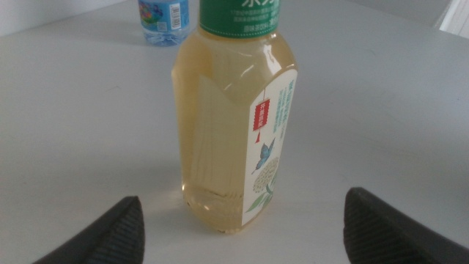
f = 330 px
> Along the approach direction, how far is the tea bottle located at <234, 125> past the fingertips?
I'd say 6.6 cm.
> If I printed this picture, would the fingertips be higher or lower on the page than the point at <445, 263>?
In the picture, the fingertips appear higher than the point at <445, 263>.
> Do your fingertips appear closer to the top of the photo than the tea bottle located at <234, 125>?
No.
